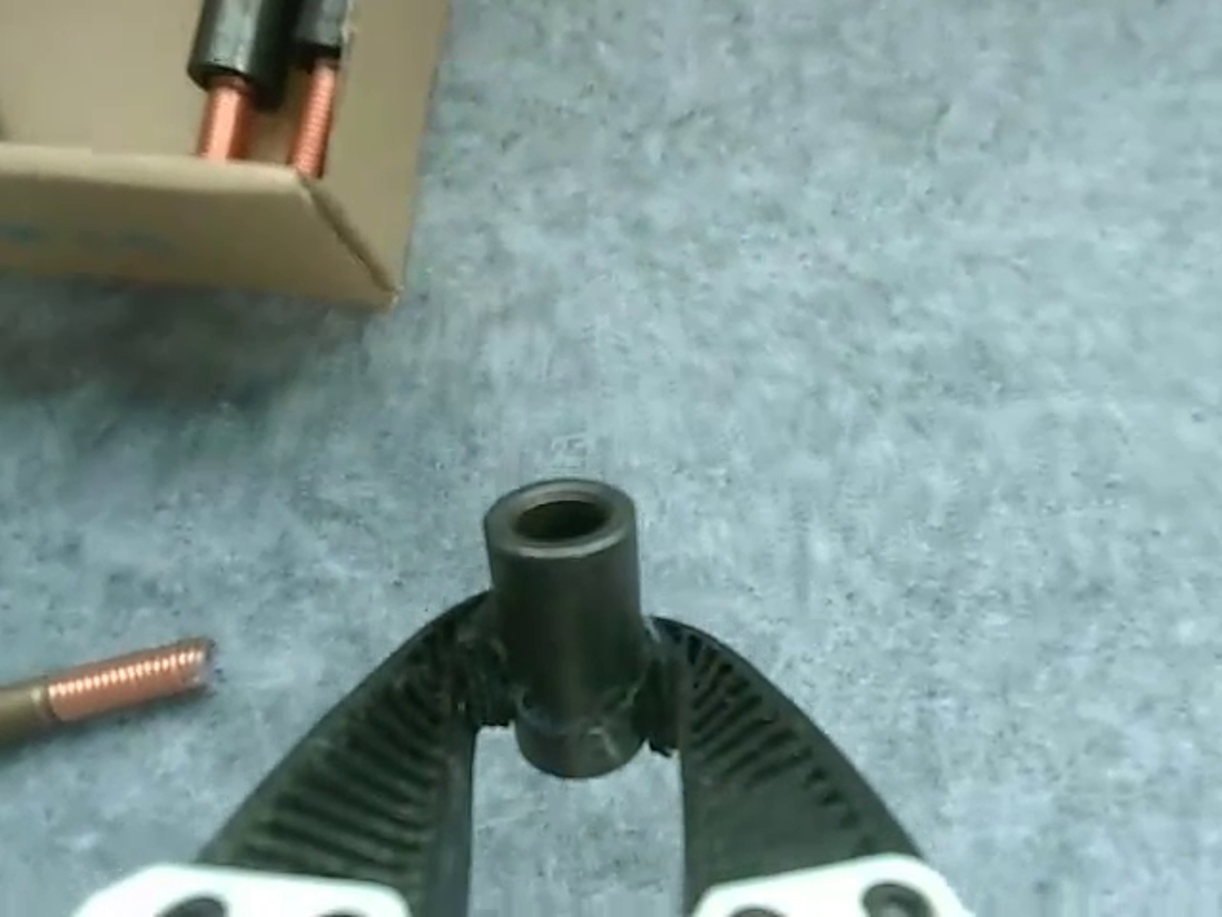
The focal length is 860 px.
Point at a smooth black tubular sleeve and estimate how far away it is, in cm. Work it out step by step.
Pixel: (569, 654)
Edges: (553, 482), (593, 776)
Span in pixels = sqrt((593 - 553)^2 + (776 - 482)^2) = 297 px
Actual span ≈ 3.8 cm
Distance = focal length * actual span / span in pixels = 860 * 3.8 / 297 = 11.0 cm
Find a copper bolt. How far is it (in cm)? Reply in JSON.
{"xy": [159, 673], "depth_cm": 15.8}
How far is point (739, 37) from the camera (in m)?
0.185
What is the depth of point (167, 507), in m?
0.169
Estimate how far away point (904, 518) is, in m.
0.168
